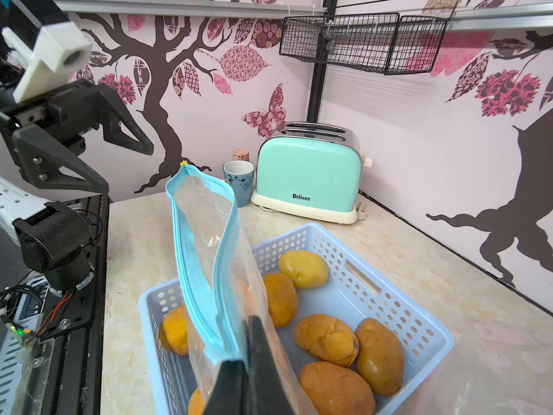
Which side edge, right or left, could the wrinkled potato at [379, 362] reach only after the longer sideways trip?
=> Left.
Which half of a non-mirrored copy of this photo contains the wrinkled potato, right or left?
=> Right.
